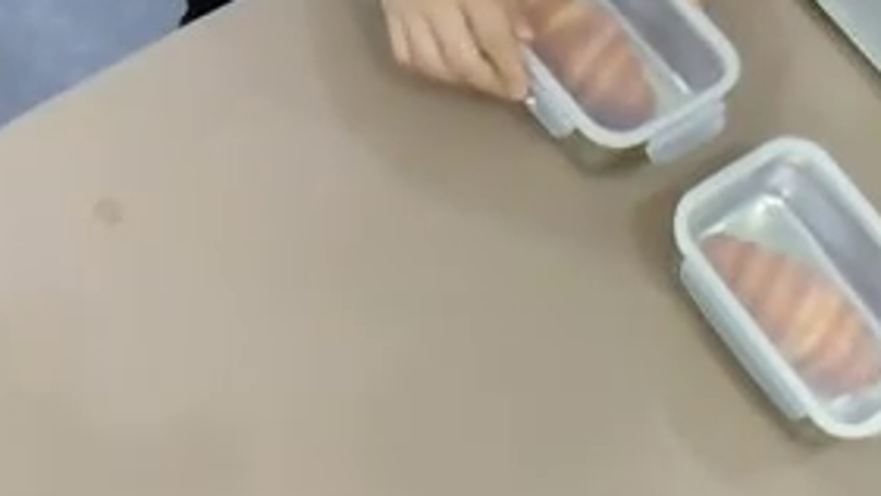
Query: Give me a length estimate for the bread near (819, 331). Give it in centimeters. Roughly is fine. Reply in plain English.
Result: The actual length of the bread near (819, 331) is close to 13 cm.
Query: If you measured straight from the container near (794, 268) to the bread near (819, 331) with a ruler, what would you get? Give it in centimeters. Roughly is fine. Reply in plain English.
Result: In the real scene, the container near (794, 268) and the bread near (819, 331) are separated by 5 cm, point to point.
